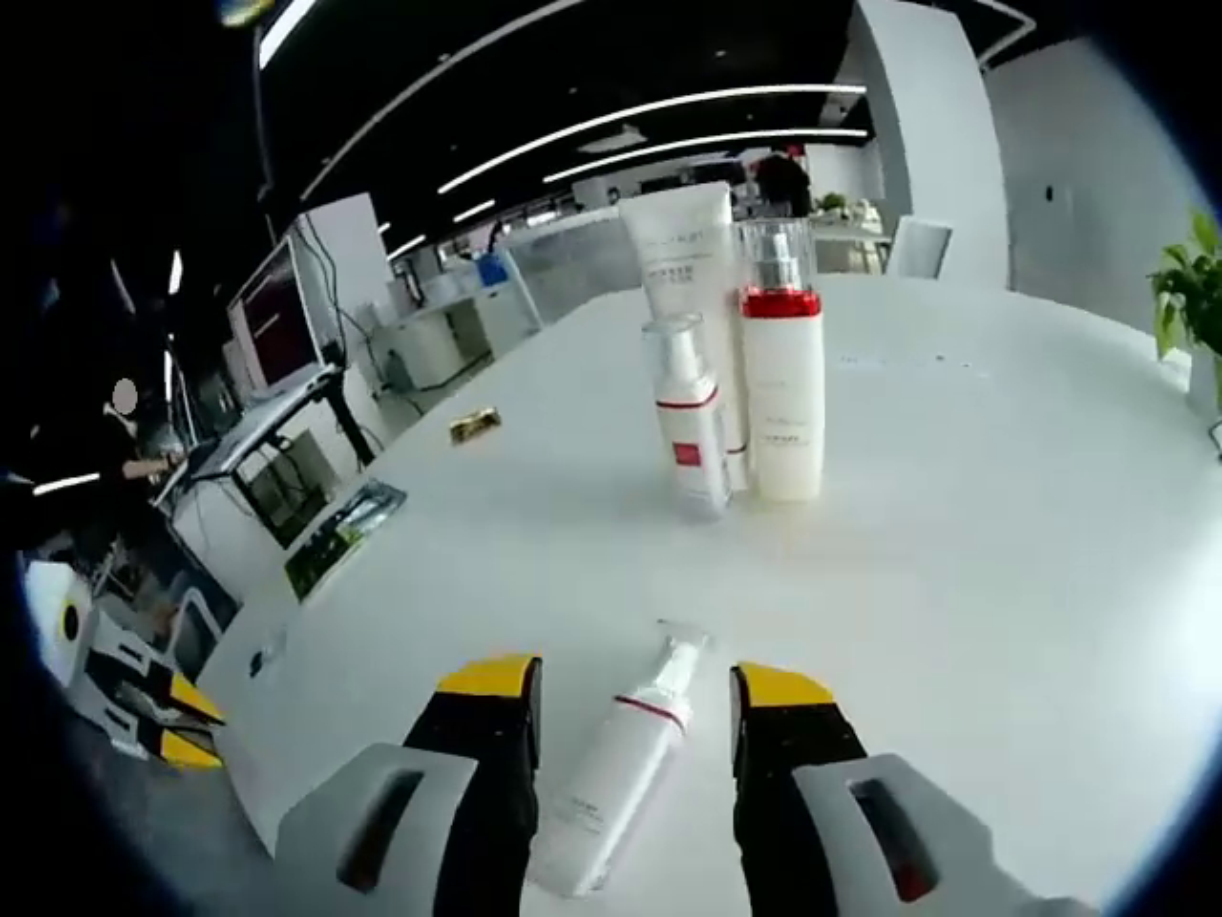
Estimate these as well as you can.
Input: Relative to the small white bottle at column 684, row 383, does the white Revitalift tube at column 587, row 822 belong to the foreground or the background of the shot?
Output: the foreground
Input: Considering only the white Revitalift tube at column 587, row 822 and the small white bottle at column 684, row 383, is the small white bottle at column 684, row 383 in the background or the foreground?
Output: the background
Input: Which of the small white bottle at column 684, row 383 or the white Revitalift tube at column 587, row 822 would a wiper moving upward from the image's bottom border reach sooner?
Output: the white Revitalift tube
